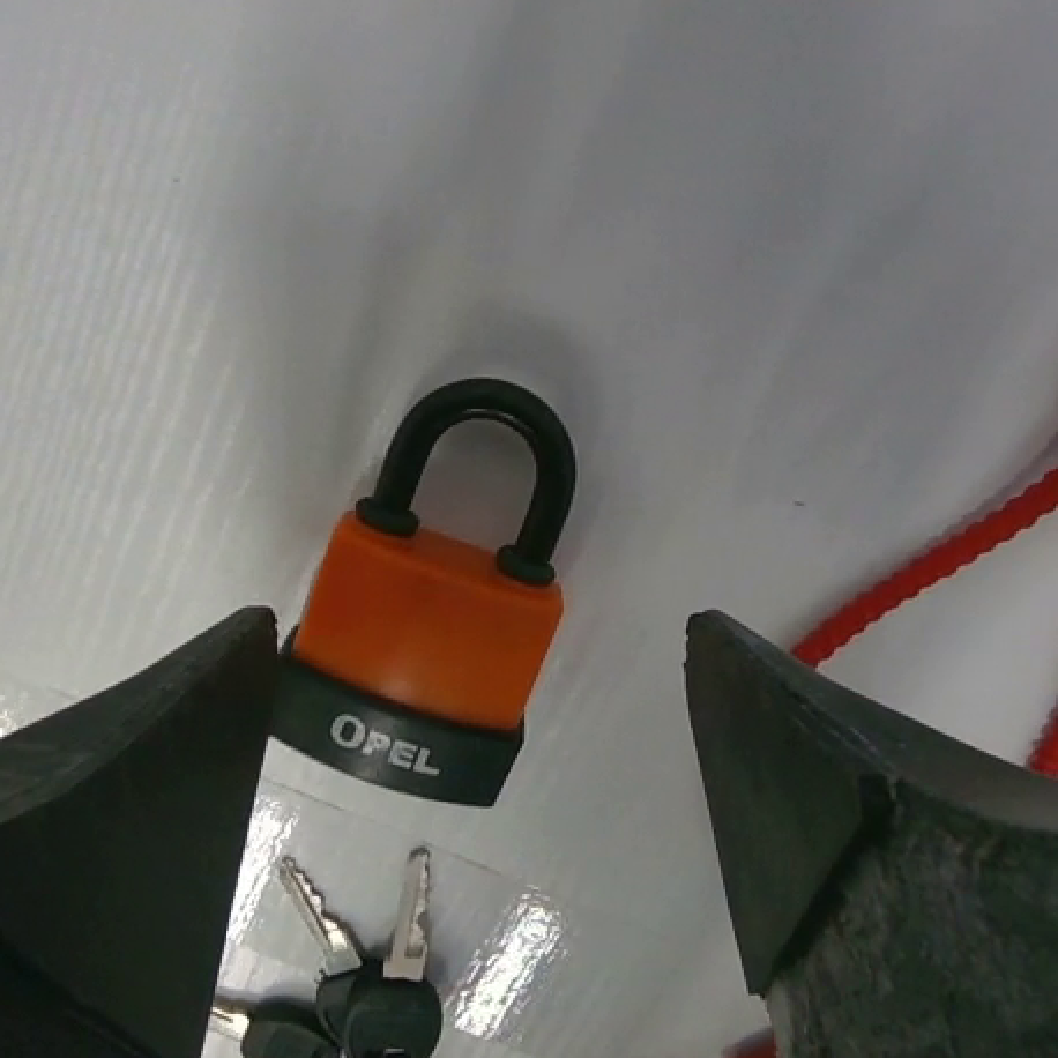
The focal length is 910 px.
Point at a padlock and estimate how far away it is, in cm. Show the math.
Location: (416, 650)
Opposite edges: (376, 784), (499, 382)
Apparent span = sqrt((499 - 376)**2 + (784 - 382)**2) = 420 px
Physical span ~ 7.2 cm
Depth = focal length * physical span / apparent span = 910 * 7.2 / 420 = 15.6 cm
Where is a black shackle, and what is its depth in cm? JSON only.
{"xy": [472, 400], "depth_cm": 14.7}
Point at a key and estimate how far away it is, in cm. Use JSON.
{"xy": [340, 945], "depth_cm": 20.4}
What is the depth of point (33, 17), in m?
0.138
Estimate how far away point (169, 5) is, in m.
0.136
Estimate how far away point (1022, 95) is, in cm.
13.4
